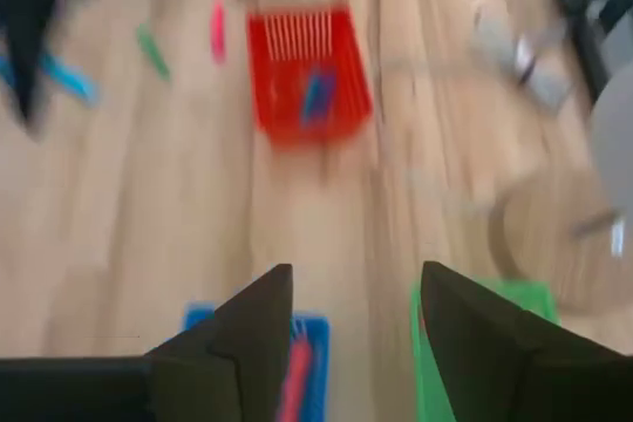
Would moving the gripper 10 centimeters in its pointing direction leave it still before the green basket at x=529, y=294? (Y/N) Answer: Y
Forward gap along the gripper's axis between gripper tips and the blue basket at x=320, y=363? Answer: 13.7 centimeters
How far must the arm move sideways so the gripper is aligned with the blue basket at x=320, y=363? Answer: 1.3 centimeters left
You're looking through the wrist camera. How would you move to aim straight at the green basket at x=529, y=294? Answer: 15.9 centimeters right, 11.6 centimeters down
In the eye-in-hand camera, how far vertically is the blue basket at x=320, y=363 from the gripper's approach line? Answer: 15.6 centimeters down
